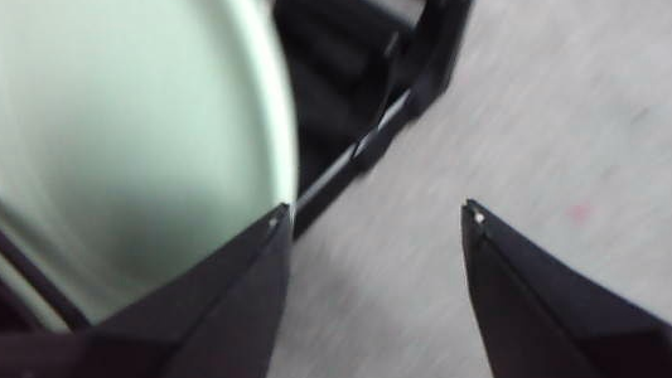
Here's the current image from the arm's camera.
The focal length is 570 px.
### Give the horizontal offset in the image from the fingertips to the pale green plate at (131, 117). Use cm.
Left: 8.7 cm

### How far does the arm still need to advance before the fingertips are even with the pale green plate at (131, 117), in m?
0.074 m

